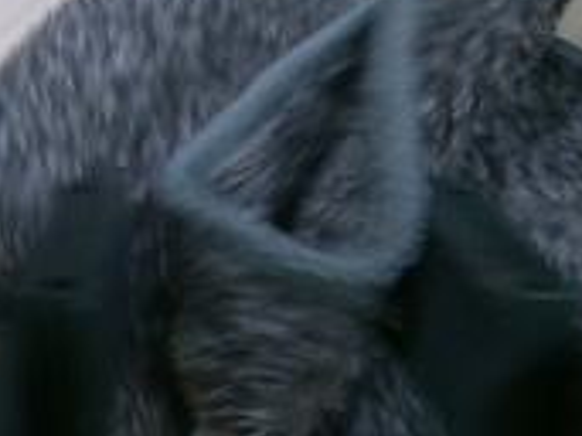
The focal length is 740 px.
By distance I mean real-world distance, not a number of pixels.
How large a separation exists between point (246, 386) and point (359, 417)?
0.022 m

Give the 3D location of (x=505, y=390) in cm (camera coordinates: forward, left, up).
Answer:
(7.8, -2.1, -1.7)

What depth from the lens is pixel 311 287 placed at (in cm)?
9.0

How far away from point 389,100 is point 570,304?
0.039 meters

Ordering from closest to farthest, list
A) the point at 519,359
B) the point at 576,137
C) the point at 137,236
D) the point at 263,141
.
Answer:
the point at 519,359, the point at 137,236, the point at 263,141, the point at 576,137

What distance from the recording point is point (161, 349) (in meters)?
0.102

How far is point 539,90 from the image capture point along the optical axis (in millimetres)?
181

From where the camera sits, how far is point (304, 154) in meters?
0.125

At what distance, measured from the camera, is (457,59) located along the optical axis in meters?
0.134

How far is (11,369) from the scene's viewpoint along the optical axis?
0.216 ft

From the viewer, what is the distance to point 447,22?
0.434 feet

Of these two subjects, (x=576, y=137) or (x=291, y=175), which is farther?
(x=576, y=137)

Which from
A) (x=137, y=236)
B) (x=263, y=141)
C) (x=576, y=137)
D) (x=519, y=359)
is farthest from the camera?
(x=576, y=137)

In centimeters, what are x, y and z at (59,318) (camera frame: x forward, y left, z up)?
(7.2, 2.3, -1.0)

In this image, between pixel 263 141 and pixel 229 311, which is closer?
pixel 229 311

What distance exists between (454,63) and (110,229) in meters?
0.076

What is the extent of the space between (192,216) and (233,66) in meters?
0.057

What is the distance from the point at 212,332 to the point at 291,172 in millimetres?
37

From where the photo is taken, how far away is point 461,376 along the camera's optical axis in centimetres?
8.5

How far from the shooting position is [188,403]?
102 mm

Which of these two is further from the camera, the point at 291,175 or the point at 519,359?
the point at 291,175

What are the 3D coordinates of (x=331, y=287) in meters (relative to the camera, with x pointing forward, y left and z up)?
(0.090, -0.005, -0.008)

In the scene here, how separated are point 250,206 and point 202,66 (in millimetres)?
43
